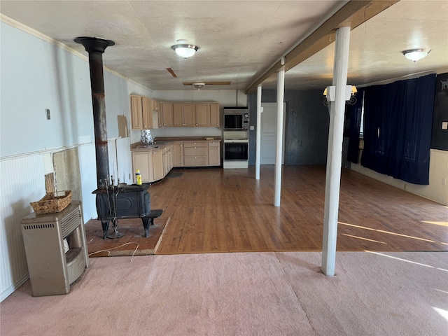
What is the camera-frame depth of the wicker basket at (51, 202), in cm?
245.9
